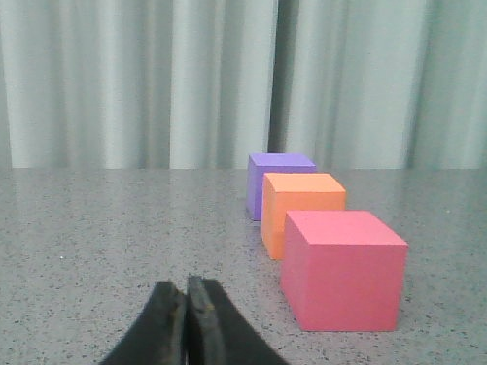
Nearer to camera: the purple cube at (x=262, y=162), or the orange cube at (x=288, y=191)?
orange cube
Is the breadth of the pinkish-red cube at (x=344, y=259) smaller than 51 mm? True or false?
false
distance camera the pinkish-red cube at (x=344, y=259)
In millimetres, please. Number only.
290
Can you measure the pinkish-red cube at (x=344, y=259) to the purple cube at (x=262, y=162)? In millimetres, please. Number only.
221
